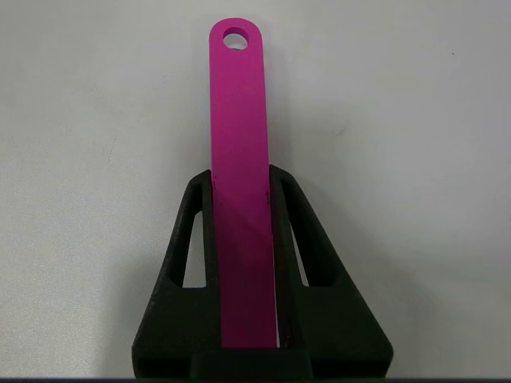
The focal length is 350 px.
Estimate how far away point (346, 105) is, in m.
0.14
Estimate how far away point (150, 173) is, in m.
0.13
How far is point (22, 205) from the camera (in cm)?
12.5
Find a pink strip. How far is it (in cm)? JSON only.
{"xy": [240, 160], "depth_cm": 12.1}
